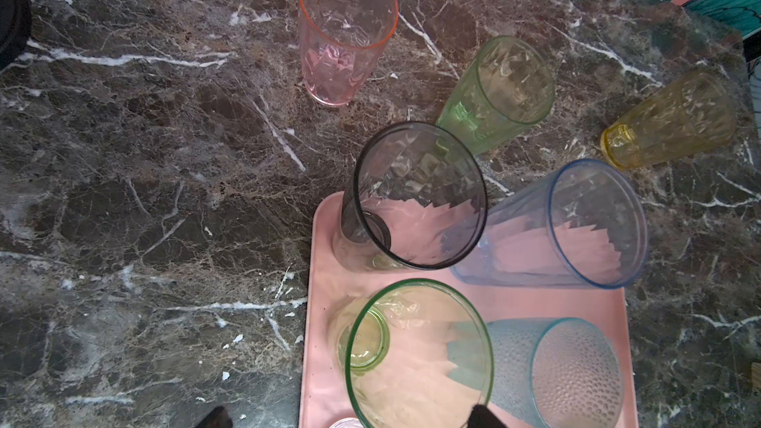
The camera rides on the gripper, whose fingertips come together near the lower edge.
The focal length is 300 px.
Would the gripper have to move left or right to meet the tall green faceted tumbler @ (493,112)?
1) left
2) right
-> 2
remaining end effector advance to the tall green faceted tumbler @ (493,112)?
1) 47.3 centimetres
2) 22.3 centimetres
-> 2
My camera shows the tall green faceted tumbler @ (493,112); should I move up or down in this frame to point straight at it?
1) up
2) down
-> 1
